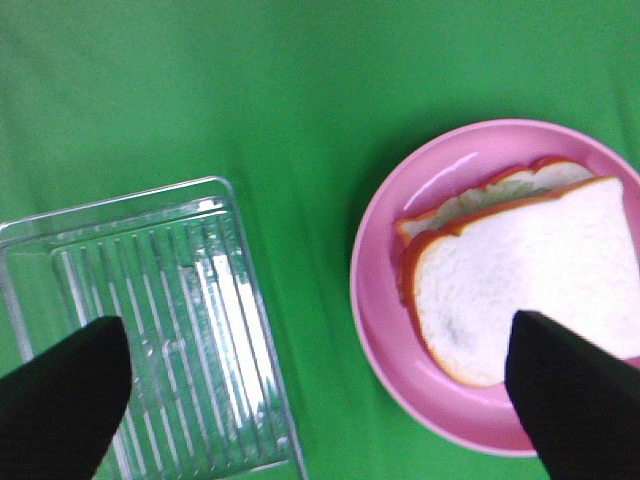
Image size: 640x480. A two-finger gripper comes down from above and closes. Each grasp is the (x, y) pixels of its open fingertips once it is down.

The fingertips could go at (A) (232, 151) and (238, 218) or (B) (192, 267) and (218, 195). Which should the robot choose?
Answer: A

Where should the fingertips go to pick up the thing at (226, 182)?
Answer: [[207, 206], [208, 161]]

